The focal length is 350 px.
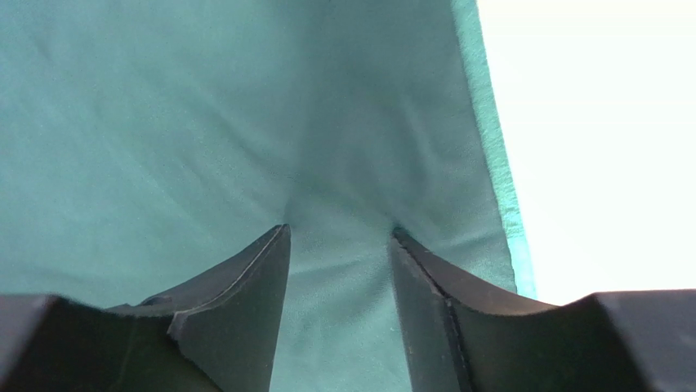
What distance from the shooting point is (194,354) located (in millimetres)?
60

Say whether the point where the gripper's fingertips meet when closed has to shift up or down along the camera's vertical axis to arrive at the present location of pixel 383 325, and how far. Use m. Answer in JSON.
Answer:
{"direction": "down", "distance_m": 0.049}

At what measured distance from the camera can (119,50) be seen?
0.431 feet

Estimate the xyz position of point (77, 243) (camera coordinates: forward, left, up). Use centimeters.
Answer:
(17.9, 13.7, -2.6)

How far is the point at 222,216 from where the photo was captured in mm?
159

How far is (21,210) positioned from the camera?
0.17 meters

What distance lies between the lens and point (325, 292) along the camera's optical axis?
0.562ft

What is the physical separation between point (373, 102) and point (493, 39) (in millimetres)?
44

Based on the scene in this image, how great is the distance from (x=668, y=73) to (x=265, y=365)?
0.522 feet

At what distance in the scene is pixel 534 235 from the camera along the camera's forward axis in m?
0.14

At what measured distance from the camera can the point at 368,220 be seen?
0.15 meters

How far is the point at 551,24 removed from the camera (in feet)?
0.36

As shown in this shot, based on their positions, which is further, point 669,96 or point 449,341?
point 669,96

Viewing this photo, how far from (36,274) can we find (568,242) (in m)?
0.27

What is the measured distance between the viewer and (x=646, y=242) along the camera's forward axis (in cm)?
13.9

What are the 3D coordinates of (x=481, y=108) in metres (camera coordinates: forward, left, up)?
(0.124, -0.049, 0.030)

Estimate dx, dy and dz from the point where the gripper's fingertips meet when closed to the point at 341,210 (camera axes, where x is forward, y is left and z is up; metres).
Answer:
(0.000, 0.000, 0.010)

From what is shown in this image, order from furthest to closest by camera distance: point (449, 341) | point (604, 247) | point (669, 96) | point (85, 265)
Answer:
point (85, 265) → point (604, 247) → point (669, 96) → point (449, 341)

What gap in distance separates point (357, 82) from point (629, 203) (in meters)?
0.11

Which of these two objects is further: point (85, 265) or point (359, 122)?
point (85, 265)

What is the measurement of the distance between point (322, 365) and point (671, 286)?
0.550 ft

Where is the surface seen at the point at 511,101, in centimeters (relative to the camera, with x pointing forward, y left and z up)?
(12.2, -5.8, 3.2)

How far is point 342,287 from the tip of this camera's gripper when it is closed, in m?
0.03

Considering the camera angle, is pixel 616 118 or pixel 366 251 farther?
pixel 366 251

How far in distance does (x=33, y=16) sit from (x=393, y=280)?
0.17 meters

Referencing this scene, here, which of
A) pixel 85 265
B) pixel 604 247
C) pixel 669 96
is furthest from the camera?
pixel 85 265

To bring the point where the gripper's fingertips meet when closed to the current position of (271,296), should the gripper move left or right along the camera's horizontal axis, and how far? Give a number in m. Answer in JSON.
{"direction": "left", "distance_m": 0.023}
